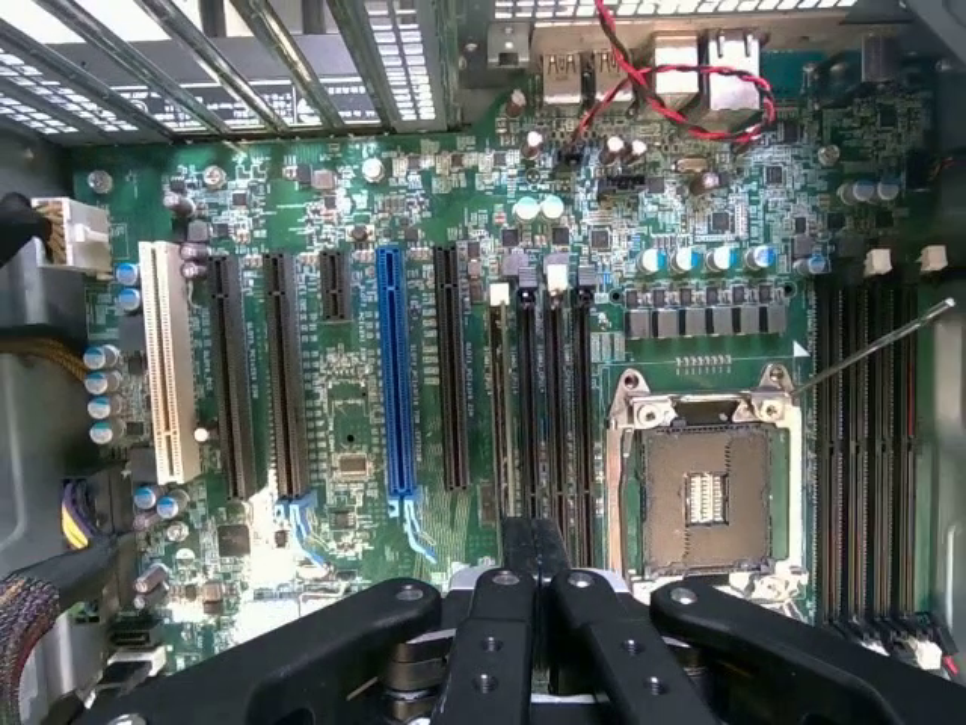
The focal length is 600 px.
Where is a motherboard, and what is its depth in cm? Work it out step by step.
Position in the image: (394, 343)
Opposite edges: (96, 389), (819, 334)
Apparent size = sqrt((819 - 96)^2 + (389 - 334)^2) = 725 px
Actual size ≈ 27.1 cm
Depth = focal length * actual size / apparent size = 600 * 27.1 / 725 = 22.4 cm
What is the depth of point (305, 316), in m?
0.223
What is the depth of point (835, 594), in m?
0.233
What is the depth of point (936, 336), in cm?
22.9
